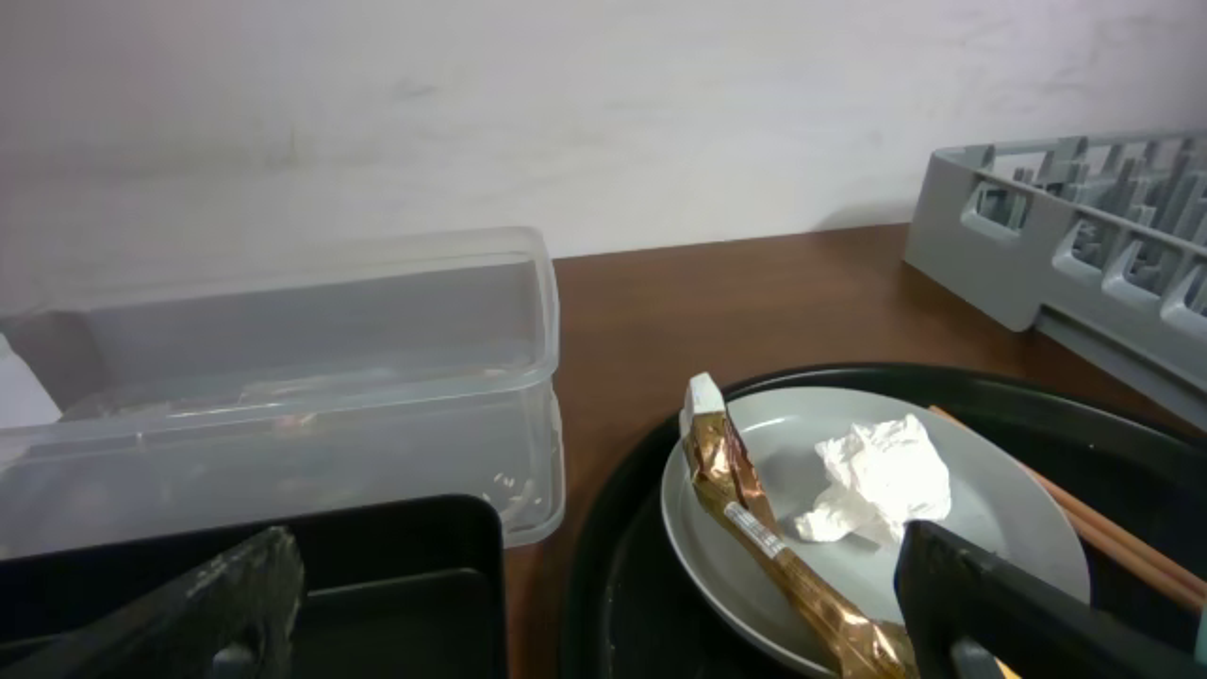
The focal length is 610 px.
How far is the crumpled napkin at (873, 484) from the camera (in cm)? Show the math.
Physical span ≈ 8.0 cm
Edges: (791, 526), (936, 453)
Span in pixels = √((936 - 791)² + (526 - 453)²) = 162 px
Depth = focal length × physical span / span in pixels = 610 × 8.0 / 162 = 30.1 cm
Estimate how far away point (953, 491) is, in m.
0.327
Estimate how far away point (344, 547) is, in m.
0.281
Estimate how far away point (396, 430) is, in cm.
26.4
